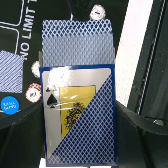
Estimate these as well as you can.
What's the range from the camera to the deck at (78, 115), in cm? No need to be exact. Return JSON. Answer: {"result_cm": 12}
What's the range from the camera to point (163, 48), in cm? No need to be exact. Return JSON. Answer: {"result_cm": 35}
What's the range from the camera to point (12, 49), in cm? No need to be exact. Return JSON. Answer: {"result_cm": 36}
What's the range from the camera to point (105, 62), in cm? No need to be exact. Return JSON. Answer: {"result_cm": 12}
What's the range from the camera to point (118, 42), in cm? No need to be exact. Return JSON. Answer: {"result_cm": 35}
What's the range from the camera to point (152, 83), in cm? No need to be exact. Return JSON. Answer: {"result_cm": 36}
